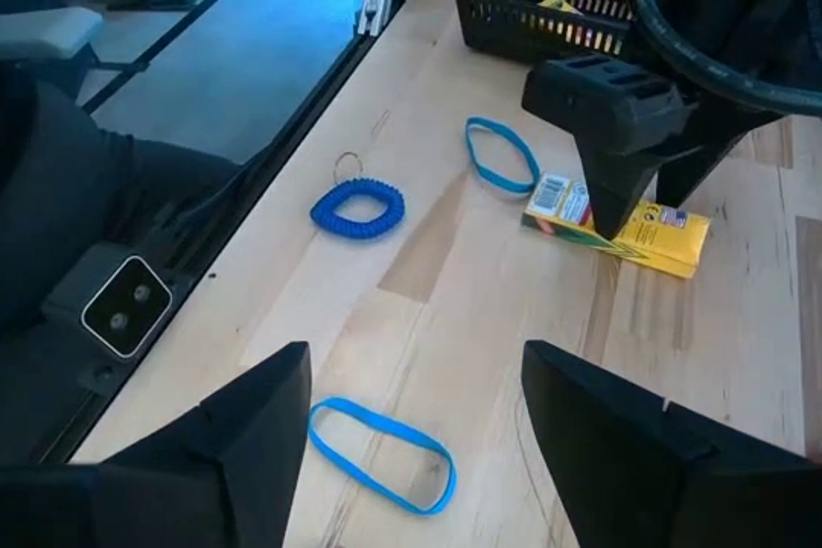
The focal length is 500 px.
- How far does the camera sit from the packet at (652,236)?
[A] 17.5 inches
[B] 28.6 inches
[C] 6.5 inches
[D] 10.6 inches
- D
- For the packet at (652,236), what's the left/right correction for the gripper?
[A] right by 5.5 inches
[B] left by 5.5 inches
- A
